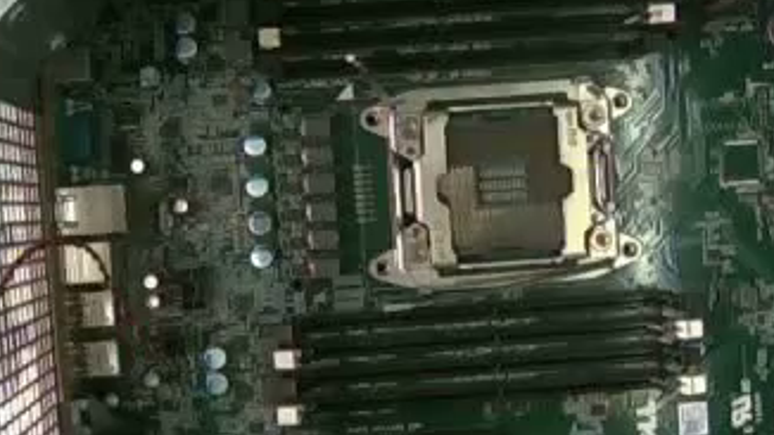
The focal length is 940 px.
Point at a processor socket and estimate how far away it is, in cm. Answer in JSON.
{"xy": [504, 169], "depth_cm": 35.3}
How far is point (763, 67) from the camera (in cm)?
35.6
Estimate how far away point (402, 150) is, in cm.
35.2
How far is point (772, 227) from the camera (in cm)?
35.7
